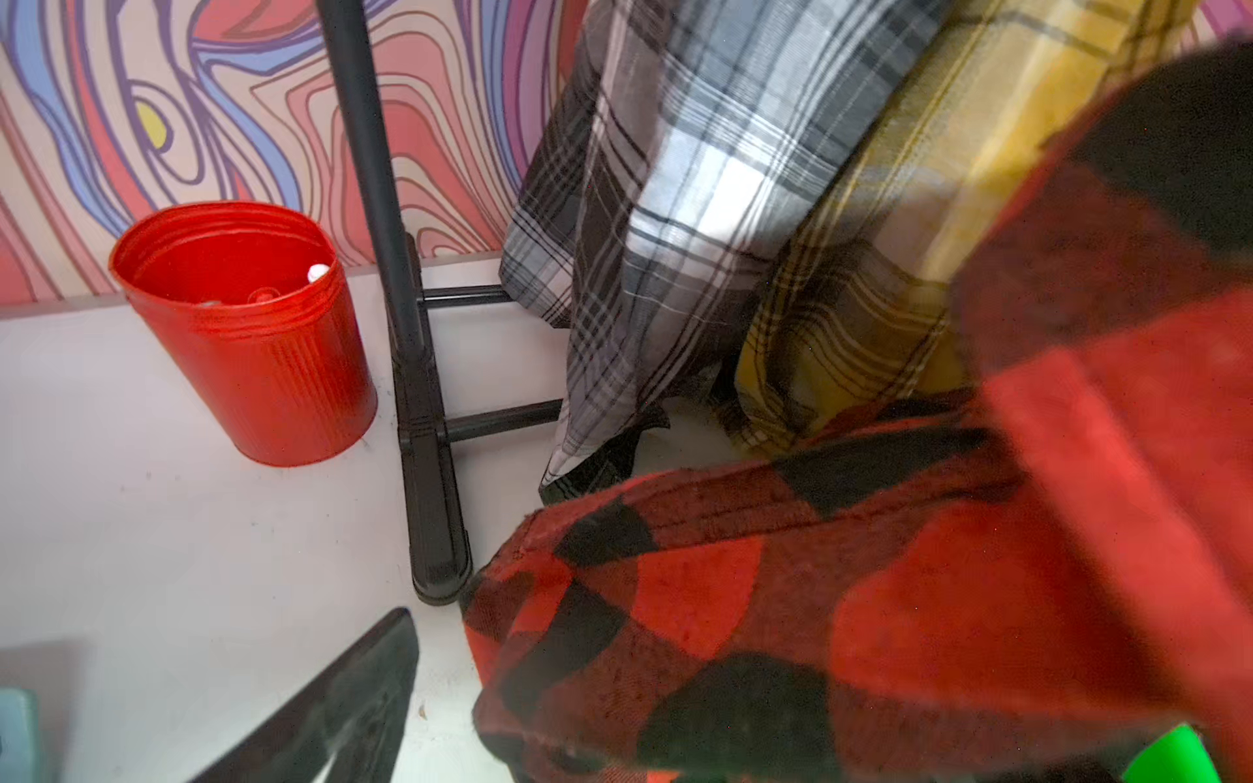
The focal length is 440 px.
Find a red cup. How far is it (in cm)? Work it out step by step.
Position in the image: (254, 330)
Edges: (186, 376), (338, 263)
Size in pixels = √((338 − 186)² + (376 − 263)²) = 189 px
Real size ≈ 11.5 cm
Depth = focal length × real size ÷ size in pixels = 440 × 11.5 ÷ 189 = 26.8 cm
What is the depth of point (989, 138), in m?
0.20
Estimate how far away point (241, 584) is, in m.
0.29
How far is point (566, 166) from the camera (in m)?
0.33
